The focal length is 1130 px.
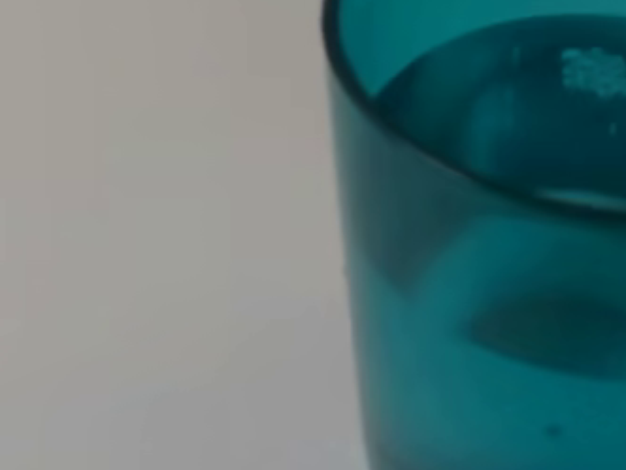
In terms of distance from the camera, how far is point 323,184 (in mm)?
252

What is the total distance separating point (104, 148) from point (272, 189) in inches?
1.67

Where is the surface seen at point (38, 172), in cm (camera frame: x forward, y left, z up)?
(25.9, 6.2, 1.4)

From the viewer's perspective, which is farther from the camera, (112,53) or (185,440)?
(112,53)

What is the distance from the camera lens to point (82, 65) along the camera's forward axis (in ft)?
0.94

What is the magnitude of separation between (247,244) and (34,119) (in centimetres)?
6.8

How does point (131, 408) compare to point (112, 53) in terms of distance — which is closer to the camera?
point (131, 408)

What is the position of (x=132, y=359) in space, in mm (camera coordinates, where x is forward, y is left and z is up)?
(221, 35, -24)

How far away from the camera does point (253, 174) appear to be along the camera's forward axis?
25.5cm

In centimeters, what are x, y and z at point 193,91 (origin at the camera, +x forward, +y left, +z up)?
(27.6, 2.9, 3.5)

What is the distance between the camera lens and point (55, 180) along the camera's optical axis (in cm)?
25.7

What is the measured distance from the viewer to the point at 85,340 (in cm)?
22.5

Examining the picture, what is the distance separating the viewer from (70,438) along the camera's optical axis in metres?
0.21

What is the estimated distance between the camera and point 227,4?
30.0cm

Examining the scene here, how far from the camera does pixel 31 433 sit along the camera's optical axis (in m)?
0.21

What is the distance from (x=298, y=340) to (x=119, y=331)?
0.04 meters

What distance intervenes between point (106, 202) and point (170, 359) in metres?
0.05

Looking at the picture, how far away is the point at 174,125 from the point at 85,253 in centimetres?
4.3

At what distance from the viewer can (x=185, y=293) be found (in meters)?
0.23

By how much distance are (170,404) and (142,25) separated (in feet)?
0.40

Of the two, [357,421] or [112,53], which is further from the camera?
[112,53]
